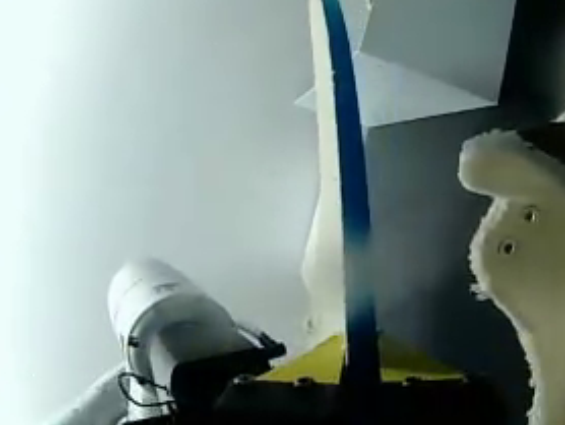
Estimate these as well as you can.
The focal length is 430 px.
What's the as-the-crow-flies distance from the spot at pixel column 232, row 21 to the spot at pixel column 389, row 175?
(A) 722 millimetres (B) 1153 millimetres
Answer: B
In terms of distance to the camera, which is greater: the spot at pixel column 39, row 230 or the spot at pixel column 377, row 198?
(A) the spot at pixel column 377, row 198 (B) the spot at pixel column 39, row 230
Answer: B
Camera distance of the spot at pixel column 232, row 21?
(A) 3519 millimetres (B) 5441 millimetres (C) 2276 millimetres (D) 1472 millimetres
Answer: D
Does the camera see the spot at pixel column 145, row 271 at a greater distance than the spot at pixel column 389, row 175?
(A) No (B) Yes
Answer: A
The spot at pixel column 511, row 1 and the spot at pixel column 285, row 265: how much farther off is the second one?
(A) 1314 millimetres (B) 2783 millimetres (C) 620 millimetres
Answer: A
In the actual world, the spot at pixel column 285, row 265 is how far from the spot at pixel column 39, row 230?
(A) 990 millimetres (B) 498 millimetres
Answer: A
